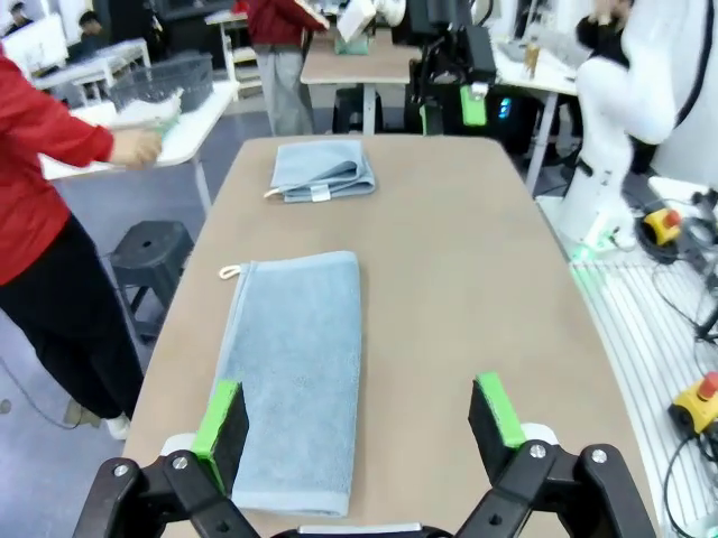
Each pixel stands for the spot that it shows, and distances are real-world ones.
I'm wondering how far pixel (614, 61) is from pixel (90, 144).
958 millimetres
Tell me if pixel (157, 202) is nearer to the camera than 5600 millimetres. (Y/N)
Y
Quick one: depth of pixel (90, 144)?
577 millimetres
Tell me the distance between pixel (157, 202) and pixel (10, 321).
1165 millimetres
